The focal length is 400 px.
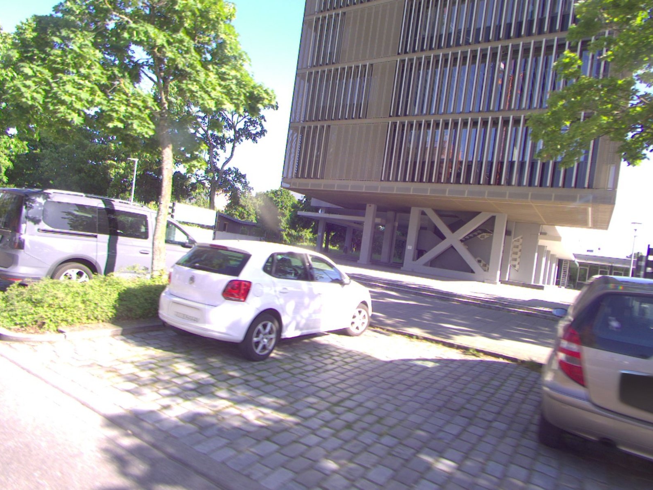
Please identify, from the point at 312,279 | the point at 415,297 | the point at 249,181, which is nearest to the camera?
the point at 312,279

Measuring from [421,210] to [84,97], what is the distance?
993 inches

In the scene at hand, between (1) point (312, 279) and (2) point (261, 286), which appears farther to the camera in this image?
(1) point (312, 279)

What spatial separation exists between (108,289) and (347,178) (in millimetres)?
20482

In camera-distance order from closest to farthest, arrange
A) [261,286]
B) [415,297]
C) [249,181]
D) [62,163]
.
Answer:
[261,286] < [415,297] < [249,181] < [62,163]

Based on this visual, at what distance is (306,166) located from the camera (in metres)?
27.8

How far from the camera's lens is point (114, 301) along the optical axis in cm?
613

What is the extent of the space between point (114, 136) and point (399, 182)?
17420 millimetres

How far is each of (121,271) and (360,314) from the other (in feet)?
13.5

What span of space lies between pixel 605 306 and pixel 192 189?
1340 inches

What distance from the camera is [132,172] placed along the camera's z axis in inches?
1101

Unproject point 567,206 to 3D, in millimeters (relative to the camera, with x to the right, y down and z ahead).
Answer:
(11974, -1852, 19342)

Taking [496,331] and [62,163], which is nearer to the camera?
[496,331]

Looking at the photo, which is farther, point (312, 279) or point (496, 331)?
point (496, 331)

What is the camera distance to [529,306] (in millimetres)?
12926

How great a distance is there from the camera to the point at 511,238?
2774 cm

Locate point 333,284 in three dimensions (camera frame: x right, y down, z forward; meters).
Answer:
(0.13, 0.62, 6.45)

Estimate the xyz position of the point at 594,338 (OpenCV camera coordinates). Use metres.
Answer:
(2.12, 0.71, 3.03)

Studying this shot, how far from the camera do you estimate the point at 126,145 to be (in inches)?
340

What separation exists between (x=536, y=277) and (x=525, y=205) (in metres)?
13.2

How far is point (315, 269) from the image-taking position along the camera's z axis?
20.1ft

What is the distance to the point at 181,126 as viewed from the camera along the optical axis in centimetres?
808

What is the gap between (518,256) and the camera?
106 feet
